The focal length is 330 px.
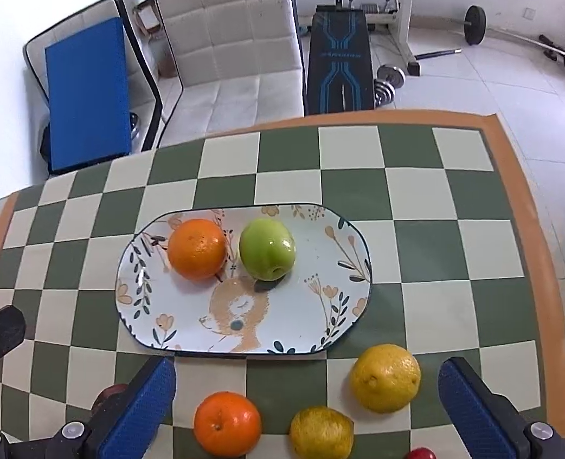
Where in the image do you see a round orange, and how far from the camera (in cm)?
(196, 250), 31.8 cm

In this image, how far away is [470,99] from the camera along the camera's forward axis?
4.728 feet

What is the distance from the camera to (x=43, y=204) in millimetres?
470

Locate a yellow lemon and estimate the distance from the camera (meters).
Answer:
(384,376), 0.233 meters

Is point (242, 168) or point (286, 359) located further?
point (242, 168)

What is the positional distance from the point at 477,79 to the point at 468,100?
25.3cm

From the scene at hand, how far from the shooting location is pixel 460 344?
11.37 inches

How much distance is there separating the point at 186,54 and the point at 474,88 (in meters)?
1.455

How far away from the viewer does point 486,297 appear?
0.306 meters

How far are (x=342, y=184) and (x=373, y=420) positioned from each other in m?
0.266

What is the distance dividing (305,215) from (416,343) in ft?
0.579

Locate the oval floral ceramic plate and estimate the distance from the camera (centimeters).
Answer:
(334, 287), 32.8 centimeters

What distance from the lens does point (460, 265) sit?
1.077 ft

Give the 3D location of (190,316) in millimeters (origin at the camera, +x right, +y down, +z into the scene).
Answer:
(-98, 90, 335)

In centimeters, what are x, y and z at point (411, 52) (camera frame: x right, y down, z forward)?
(70.1, -102.7, 160.6)

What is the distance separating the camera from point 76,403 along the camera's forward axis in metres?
0.310

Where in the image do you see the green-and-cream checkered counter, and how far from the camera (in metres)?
(443, 243), 0.343 metres

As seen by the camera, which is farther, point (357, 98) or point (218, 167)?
point (357, 98)

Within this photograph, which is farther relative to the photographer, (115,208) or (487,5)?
(487,5)

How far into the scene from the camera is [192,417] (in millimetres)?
292

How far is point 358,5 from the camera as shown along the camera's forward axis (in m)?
1.668

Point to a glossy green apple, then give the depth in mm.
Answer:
(268, 247), 308 mm
